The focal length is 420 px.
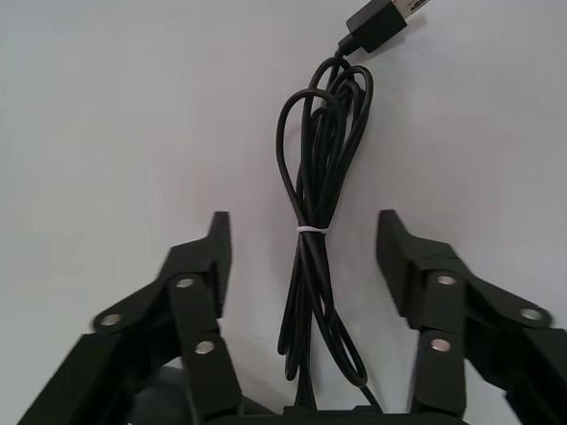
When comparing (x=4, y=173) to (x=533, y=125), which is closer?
(x=533, y=125)

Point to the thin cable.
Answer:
(315, 198)

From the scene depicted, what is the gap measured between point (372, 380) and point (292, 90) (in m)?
0.147

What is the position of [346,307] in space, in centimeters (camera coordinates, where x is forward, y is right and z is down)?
(20.6, 3.0, 4.6)

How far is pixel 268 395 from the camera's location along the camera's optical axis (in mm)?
219

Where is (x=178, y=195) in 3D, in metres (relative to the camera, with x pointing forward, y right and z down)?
(0.223, -0.056, -0.009)

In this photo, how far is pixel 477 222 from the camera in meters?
0.189

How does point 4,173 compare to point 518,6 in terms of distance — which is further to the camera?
point 4,173

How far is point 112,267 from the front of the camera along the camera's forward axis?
0.773 ft

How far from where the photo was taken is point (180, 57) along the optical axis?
218 mm

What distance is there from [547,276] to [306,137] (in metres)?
0.121

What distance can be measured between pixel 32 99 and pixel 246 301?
0.173 metres

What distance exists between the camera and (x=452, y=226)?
7.55 inches

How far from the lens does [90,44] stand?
0.756 ft

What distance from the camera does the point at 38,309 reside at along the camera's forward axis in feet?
0.821

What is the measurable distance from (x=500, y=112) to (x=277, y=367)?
0.531 feet

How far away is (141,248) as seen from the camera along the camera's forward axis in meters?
0.230
